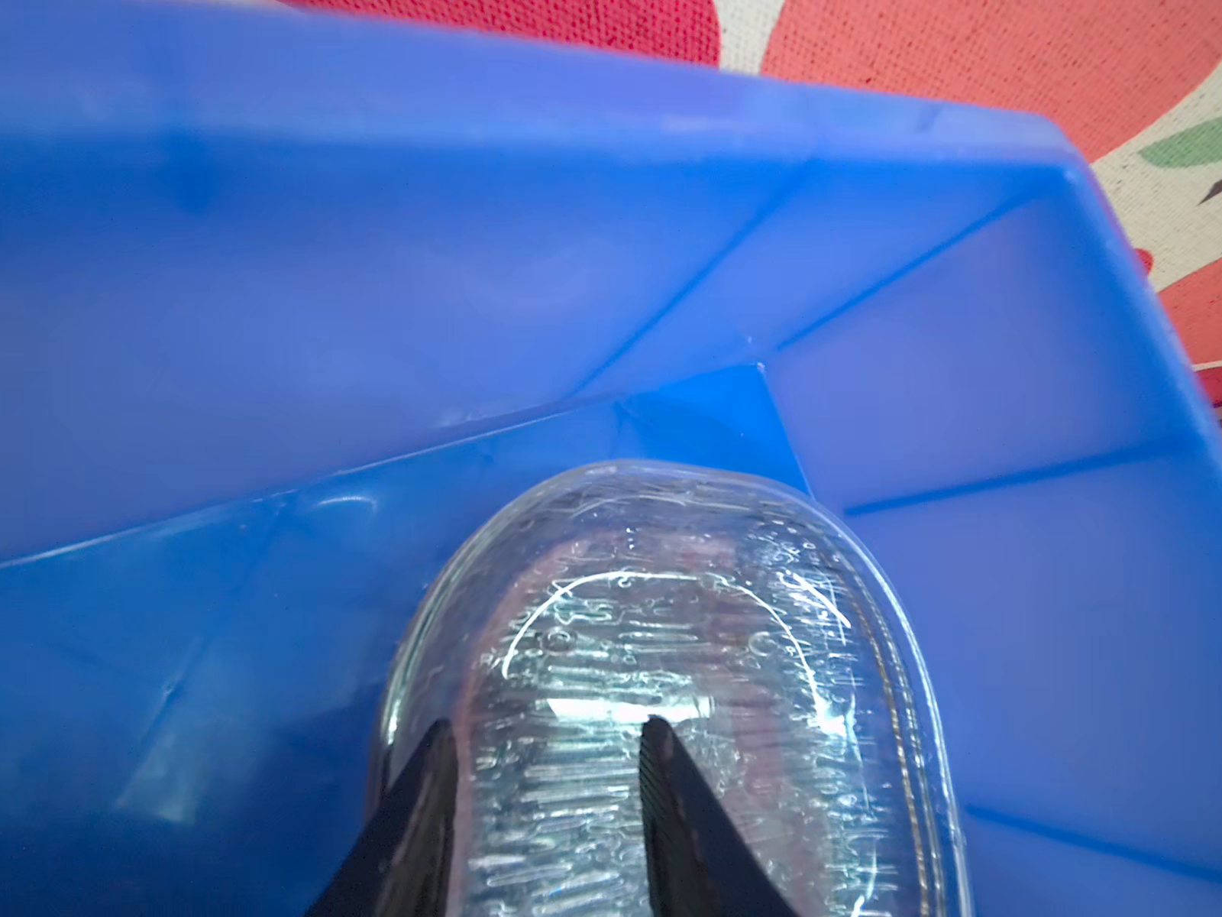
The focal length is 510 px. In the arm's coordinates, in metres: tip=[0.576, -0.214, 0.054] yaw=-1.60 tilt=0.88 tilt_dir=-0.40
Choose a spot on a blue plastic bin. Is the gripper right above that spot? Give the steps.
Blue plastic bin: pixel (263, 281)
Going straight down, the gripper lands at: (523, 736)
Error right in the picture ≈ -0.051 m
Error up in the picture ≈ 0.050 m
Picture right, in the arm's axes = (cos(yaw), sin(yaw)) = (cos(-1.60), sin(-1.60)) = (-0.029, -1.000)
Picture up, in the arm's axes = (-sin(yaw), cos(yaw)) = (1.000, -0.029)
Move = error right · picture right + error up · picture up = -0.051 · (-0.029, -1.000) + 0.050 · (1.000, -0.029) = (0.051, 0.050) m
Goal = tip + move = (0.576, -0.214) + (0.051, 0.050) = (0.627, -0.164) m
Length of the move = √(0.051² + 0.050²) = 0.071 m
Lined up (within 0.02 m)? 0.071 ≥ 0.02, so no
